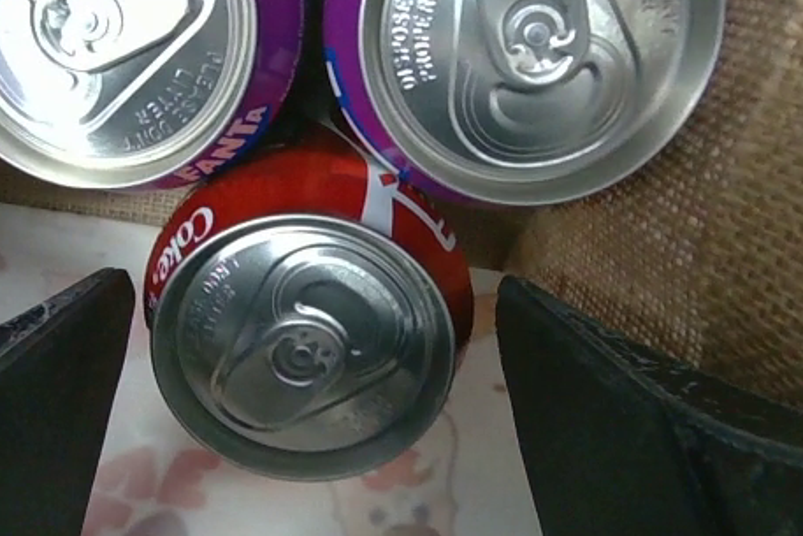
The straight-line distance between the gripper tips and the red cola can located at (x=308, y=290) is 0.034 m.
